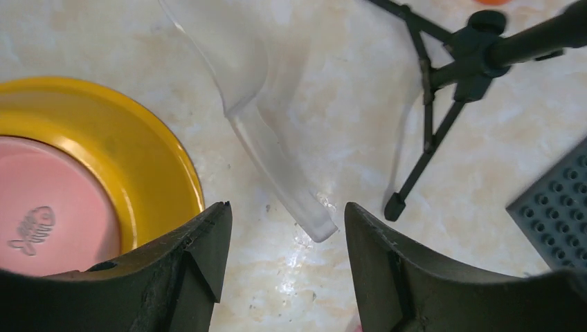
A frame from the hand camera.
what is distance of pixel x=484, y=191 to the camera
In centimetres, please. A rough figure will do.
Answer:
I'd estimate 25 centimetres.
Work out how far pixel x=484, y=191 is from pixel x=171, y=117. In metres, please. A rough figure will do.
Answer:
I'd say 0.26 metres.
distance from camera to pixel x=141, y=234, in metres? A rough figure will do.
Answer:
0.19 metres, roughly.
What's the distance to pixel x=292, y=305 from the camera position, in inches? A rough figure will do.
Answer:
Close to 10 inches.
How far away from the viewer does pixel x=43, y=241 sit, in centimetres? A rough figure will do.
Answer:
Pixel x=43, y=241 sits about 21 centimetres away.
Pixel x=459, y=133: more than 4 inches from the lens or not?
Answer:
Yep
